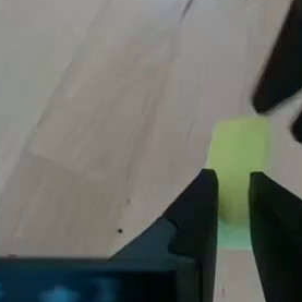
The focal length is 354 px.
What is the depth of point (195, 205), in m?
0.083
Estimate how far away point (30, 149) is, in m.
0.137
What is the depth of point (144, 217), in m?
0.155
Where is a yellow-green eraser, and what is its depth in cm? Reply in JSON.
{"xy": [234, 196], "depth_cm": 10.6}
